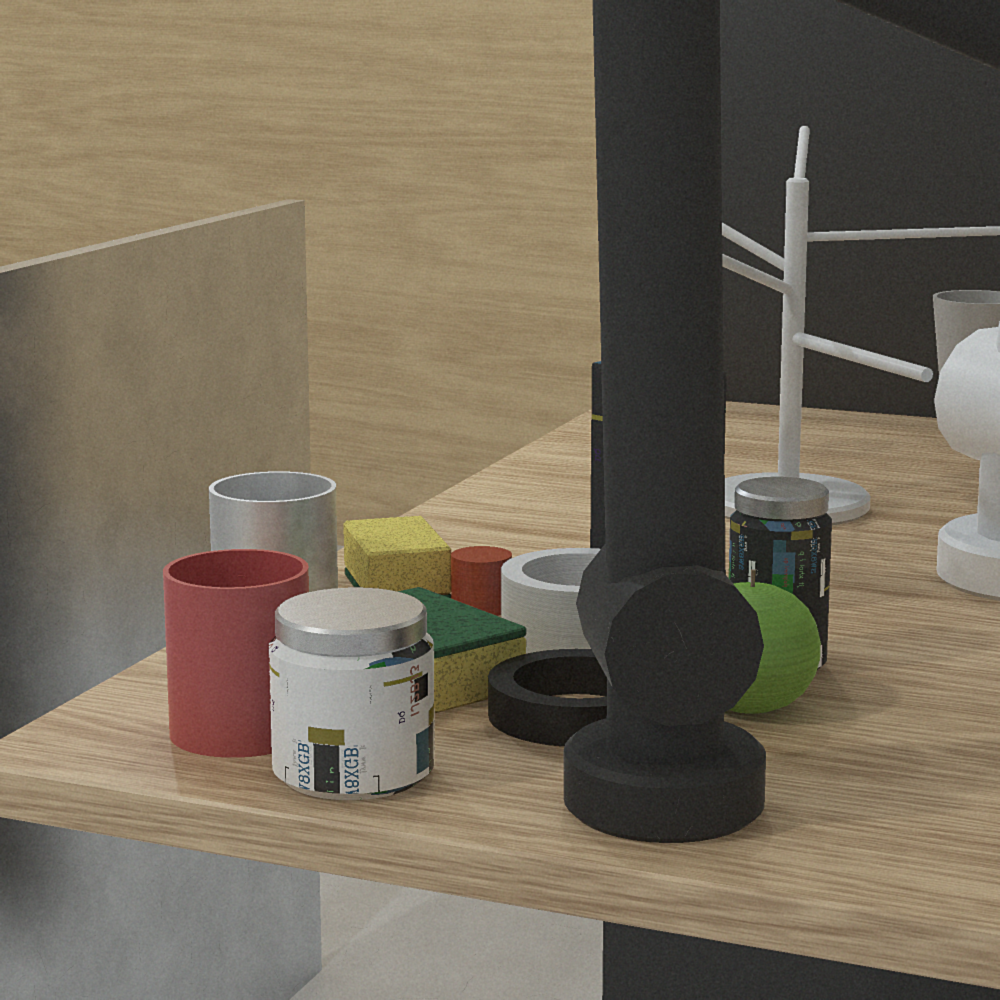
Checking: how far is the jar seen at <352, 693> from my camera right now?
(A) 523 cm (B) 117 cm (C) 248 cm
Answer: B
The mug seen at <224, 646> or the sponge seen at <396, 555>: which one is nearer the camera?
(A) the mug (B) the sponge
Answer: A
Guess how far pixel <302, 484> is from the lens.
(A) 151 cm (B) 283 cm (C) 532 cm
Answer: A
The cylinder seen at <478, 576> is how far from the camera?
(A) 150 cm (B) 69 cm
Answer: A
